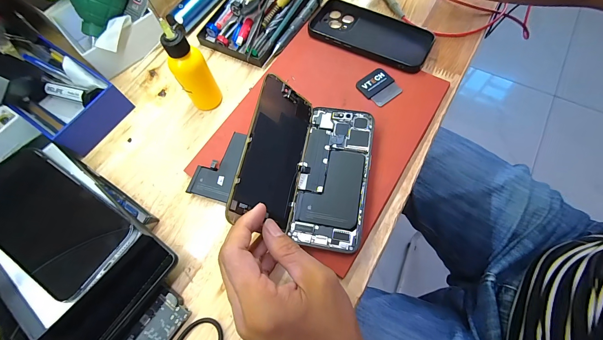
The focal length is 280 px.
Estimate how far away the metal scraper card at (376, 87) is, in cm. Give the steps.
Edges: (368, 74), (389, 102)
True size across the line of sight ≈ 4.0 cm
Size in the image = √((389 - 368)² + (102 - 74)²) = 35 px
Distance from the camera = focal length × true size / size in the image = 280 × 4.0 / 35 = 32.0 cm
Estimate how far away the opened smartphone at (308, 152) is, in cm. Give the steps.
Edges: (345, 109), (303, 246)
True size across the line of sight ≈ 13.0 cm
Size in the image = √((345 - 303)² + (246 - 109)²) = 143 px
Distance from the camera = focal length × true size / size in the image = 280 × 13.0 / 143 = 25.5 cm
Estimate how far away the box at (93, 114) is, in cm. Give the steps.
Edges: (23, 55), (115, 127)
True size across the line of sight ≈ 13.7 cm
Size in the image = √((115 - 23)² + (127 - 55)²) = 117 px
Distance from the camera = focal length × true size / size in the image = 280 × 13.7 / 117 = 32.8 cm
